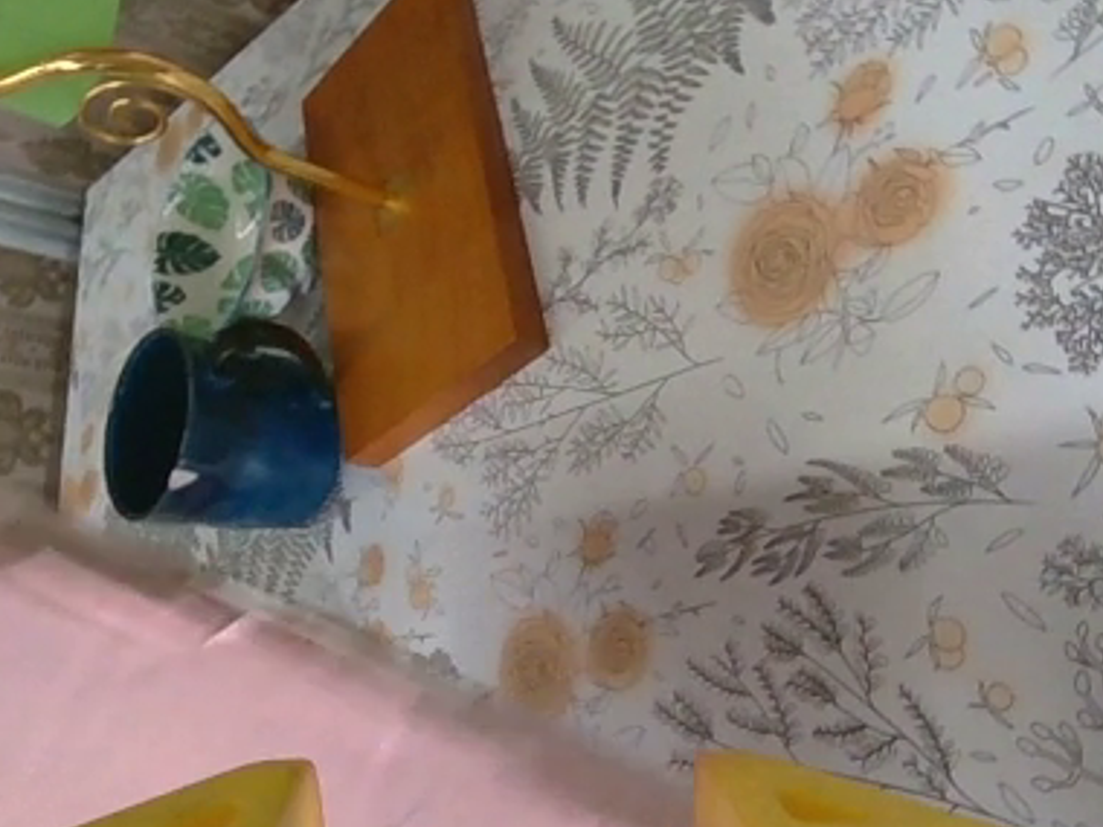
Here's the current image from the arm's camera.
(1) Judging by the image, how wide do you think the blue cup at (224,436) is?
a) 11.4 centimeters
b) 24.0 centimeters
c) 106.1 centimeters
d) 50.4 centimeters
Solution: a) 11.4 centimeters
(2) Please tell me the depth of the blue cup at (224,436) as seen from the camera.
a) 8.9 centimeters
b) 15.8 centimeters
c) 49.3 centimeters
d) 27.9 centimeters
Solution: c) 49.3 centimeters
